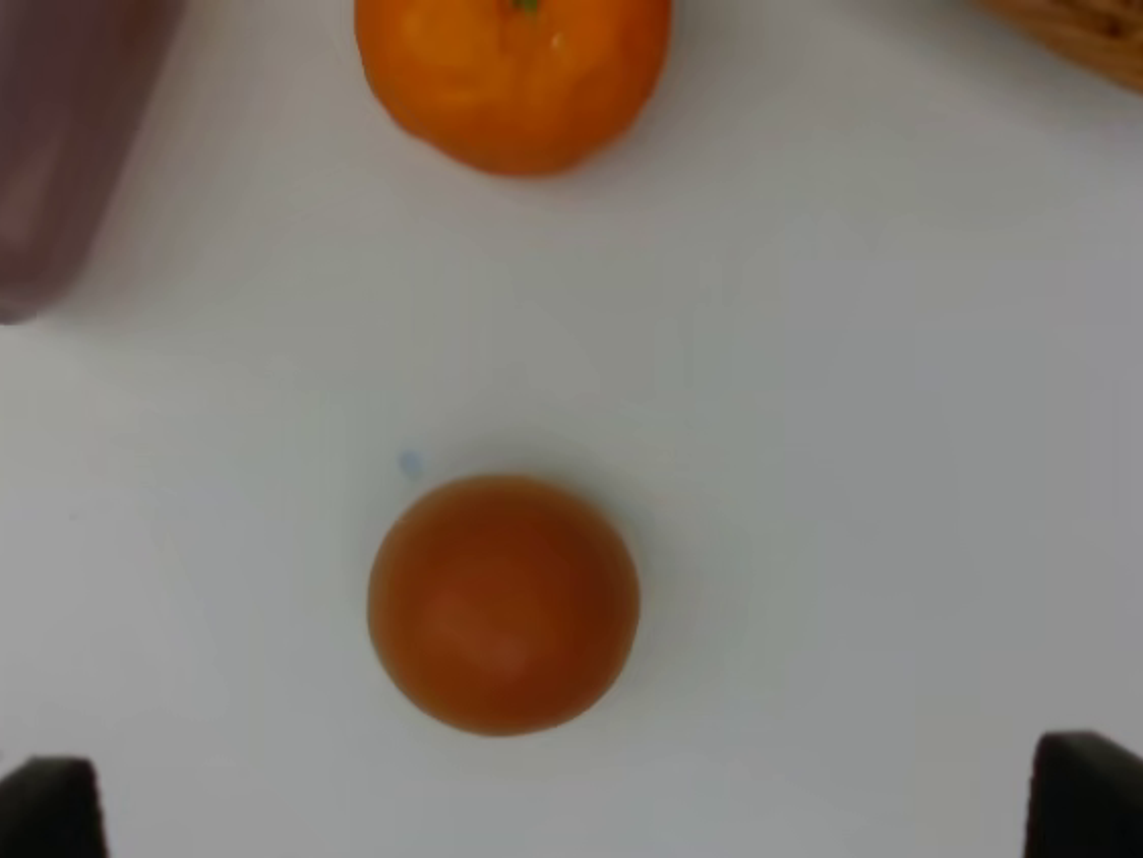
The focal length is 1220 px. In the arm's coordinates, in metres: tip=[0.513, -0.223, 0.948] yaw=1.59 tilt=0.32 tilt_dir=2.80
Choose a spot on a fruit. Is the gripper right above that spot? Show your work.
Fruit: at (501, 602)
Spot straight below the gripper: (460, 564)
Gap right in the picture ≈ 0.009 m
Gap up in the picture ≈ -0.008 m
Picture right, in the arm's axes = (cos(yaw), sin(yaw)) = (cos(1.59), sin(1.59)) = (-0.019, 1.000)
Picture up, in the arm's axes = (-sin(yaw), cos(yaw)) = (-1.000, -0.019)
Move = gap right × picture right + gap up × picture up = 0.009 × (-0.019, 1.000) + (-0.008) × (-1.000, -0.019) = (0.008, 0.009) m
Target = tip + move = (0.513, -0.223) + (0.008, 0.009) = (0.521, -0.214) m
Length of the move = √(0.008² + 0.009²) = 0.012 m
Lined up (within 0.02 m)? 0.012 < 0.02, so yes
